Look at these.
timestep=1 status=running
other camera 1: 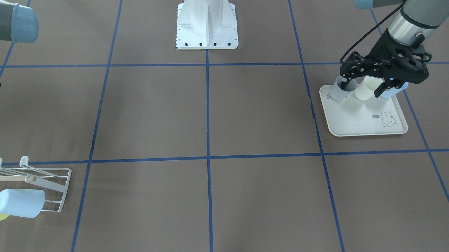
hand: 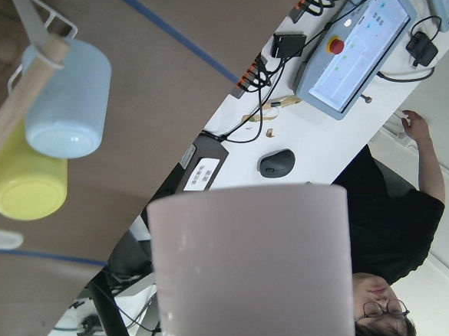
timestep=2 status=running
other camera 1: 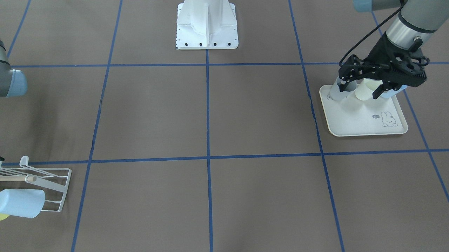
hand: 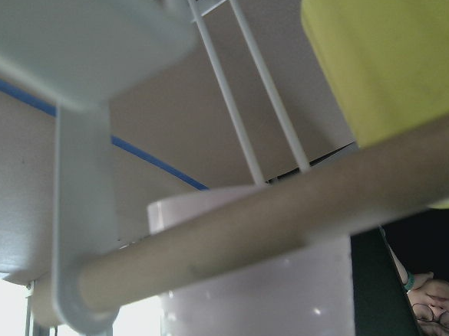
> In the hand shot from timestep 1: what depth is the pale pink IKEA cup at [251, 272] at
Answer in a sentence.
In camera coordinates, the pale pink IKEA cup at [251, 272] has a depth of 3.2 inches.
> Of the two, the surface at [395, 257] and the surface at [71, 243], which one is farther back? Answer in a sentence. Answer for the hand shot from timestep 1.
Of the two, the surface at [395, 257] and the surface at [71, 243], the farther is the surface at [395, 257].
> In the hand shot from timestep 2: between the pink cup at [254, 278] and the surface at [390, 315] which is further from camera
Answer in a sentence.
Looking at the pink cup at [254, 278] and the surface at [390, 315], the one further back is the surface at [390, 315].
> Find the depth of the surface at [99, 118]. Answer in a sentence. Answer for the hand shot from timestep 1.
Seen from the camera, the surface at [99, 118] lies at a depth of 11.4 inches.
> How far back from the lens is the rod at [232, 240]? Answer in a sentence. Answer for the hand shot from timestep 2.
The camera sees the rod at [232, 240] at a depth of 2.6 inches.
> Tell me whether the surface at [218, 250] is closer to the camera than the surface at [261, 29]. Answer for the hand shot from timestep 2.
Yes.
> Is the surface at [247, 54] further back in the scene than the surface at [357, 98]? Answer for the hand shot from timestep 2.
Yes.
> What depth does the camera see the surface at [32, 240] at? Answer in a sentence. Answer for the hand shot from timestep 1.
Measured from the camera, the surface at [32, 240] is 20.9 inches away.
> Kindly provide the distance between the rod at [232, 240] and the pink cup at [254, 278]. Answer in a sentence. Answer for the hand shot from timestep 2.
Measured in 3D, the distance from the rod at [232, 240] to the pink cup at [254, 278] is 0.9 inches.
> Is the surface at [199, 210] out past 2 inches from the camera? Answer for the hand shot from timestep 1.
Yes.
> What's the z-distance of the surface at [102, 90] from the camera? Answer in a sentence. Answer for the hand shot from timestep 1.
In camera coordinates, the surface at [102, 90] has a depth of 12.1 inches.
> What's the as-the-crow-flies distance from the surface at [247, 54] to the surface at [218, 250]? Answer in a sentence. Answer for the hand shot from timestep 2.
The surface at [247, 54] and the surface at [218, 250] are 8.4 inches apart.
